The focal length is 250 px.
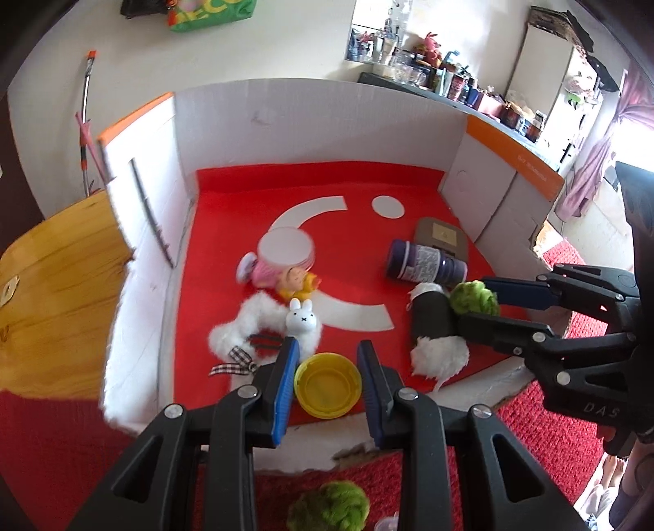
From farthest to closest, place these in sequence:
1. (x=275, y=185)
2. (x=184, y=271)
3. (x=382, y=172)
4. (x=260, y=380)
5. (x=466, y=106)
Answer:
(x=466, y=106) > (x=382, y=172) > (x=275, y=185) > (x=184, y=271) > (x=260, y=380)

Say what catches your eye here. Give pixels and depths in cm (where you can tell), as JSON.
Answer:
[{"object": "toy rabbit", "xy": [301, 317], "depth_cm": 11.5}, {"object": "green bag", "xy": [213, 14]}, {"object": "yellow lid", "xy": [328, 385], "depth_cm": 10.4}]

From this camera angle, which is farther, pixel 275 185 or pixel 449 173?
pixel 449 173

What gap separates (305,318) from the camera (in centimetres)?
11.6

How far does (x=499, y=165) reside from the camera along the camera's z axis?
0.170m

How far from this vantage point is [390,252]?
0.547ft

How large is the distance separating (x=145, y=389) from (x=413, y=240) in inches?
8.38

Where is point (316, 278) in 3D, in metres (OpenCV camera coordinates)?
(-0.006, -0.002, 0.154)

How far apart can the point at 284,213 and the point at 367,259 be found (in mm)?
80

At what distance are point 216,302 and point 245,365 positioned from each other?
2.24 inches

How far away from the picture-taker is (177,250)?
16.4 centimetres

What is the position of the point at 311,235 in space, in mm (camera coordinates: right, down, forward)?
(-12, -36, 191)

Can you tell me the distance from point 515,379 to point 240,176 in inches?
10.68

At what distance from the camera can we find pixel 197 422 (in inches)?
2.41

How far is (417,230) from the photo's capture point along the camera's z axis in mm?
192

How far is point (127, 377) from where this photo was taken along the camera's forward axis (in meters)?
0.071

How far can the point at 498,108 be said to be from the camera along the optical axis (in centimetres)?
98.8
